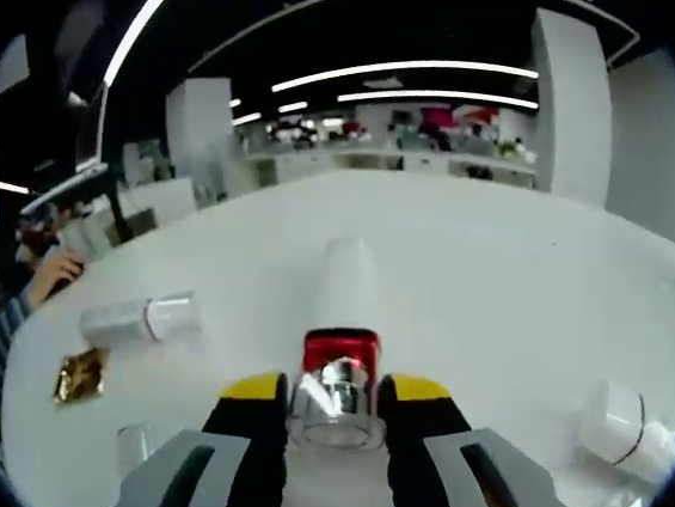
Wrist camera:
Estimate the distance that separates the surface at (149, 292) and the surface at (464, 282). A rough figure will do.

324mm

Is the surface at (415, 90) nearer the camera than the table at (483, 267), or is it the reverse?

the table at (483, 267)

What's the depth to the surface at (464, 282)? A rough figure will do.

210mm

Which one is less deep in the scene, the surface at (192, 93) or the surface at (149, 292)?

the surface at (149, 292)

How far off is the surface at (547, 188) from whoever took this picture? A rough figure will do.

1745mm

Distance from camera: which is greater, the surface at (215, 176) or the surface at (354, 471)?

the surface at (215, 176)

